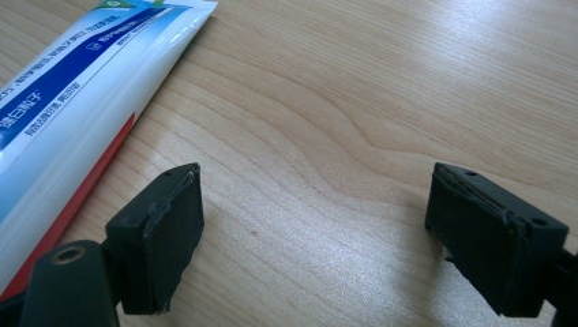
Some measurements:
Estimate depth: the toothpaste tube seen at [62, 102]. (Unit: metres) roughly 0.096 m
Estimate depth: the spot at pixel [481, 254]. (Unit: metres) roughly 0.066 m
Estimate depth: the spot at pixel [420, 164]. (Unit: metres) roughly 0.115 m
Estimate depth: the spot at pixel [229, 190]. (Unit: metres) roughly 0.110 m
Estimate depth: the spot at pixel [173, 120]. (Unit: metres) roughly 0.126 m
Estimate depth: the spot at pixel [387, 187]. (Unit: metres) roughly 0.110 m
